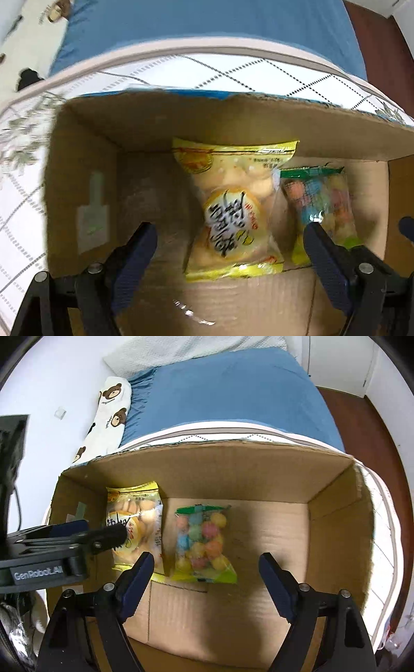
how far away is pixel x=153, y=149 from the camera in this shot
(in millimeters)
177 millimeters

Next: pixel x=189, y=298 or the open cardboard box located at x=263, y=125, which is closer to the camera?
the open cardboard box located at x=263, y=125

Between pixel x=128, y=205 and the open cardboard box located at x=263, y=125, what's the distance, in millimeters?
131 millimeters

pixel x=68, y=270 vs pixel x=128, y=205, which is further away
pixel x=128, y=205

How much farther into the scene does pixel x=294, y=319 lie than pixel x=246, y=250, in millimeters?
29 millimeters

